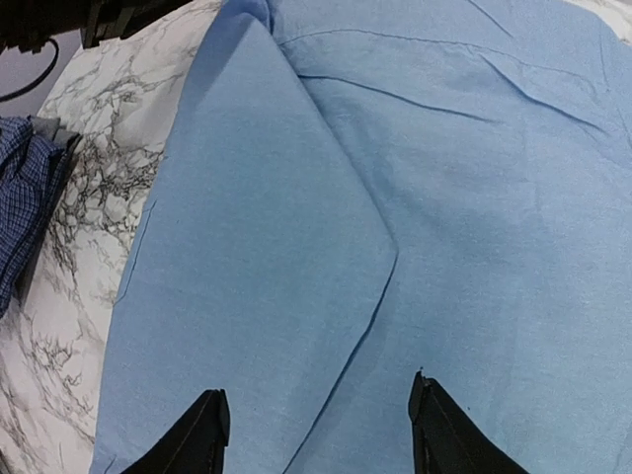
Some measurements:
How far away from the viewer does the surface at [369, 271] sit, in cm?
about 18.2 cm

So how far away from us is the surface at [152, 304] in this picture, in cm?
about 22.3 cm

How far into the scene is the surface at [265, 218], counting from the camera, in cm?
about 21.3 cm

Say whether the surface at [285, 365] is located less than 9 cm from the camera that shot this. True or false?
false

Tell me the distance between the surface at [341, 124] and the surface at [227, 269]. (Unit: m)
about 0.119 m

